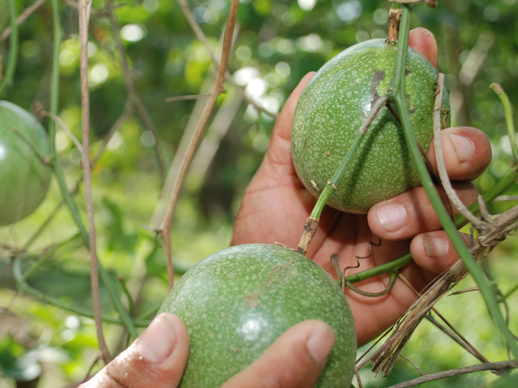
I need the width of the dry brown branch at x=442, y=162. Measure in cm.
approximately 0.3 cm
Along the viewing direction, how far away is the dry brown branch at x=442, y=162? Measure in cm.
approximately 35.5 cm
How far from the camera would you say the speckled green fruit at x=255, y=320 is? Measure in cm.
approximately 32.5 cm
